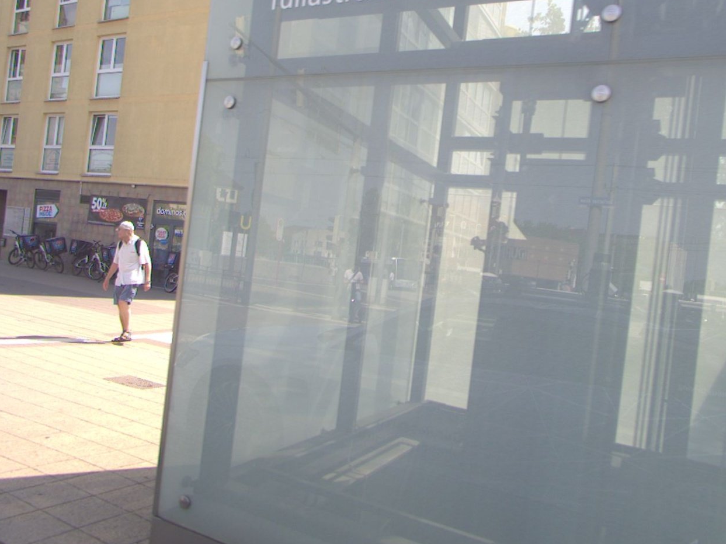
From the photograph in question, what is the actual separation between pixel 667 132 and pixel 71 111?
943 inches

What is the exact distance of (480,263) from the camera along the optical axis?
6.55 ft

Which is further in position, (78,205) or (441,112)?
(78,205)

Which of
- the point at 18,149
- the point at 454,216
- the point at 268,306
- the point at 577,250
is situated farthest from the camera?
the point at 18,149

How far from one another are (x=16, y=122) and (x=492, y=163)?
26.3m

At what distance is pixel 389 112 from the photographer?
7.02 ft

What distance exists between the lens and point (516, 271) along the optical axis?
1.93m

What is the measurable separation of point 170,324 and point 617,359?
10.6 m

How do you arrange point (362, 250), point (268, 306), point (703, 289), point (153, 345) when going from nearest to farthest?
point (703, 289)
point (362, 250)
point (268, 306)
point (153, 345)

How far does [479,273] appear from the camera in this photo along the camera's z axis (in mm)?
1992

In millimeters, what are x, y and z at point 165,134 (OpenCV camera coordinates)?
(-6522, -4378, 19347)

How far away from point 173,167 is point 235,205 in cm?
1778

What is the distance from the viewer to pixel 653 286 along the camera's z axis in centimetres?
174

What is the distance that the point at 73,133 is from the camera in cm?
2177

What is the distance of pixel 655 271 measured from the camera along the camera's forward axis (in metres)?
1.75

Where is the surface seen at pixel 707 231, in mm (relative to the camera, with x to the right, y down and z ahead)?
(1026, -116, 1682)

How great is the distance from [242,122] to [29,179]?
24.4 meters

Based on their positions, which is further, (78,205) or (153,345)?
(78,205)

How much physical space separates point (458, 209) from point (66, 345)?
7686mm

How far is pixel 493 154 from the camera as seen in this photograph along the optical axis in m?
2.00

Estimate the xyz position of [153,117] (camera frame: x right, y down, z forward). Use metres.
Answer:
(-6.98, -4.98, 19.62)

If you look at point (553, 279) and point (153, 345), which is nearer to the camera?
point (553, 279)

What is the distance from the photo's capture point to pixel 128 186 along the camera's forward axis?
20.3m
